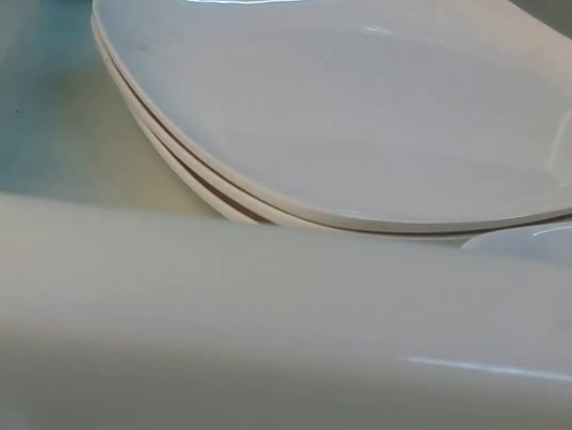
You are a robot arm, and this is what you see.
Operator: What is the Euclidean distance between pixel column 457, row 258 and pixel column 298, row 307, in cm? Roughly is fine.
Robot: around 2 cm
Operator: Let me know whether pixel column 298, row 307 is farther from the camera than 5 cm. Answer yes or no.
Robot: yes
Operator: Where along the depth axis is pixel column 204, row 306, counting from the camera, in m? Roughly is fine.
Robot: around 0.10 m
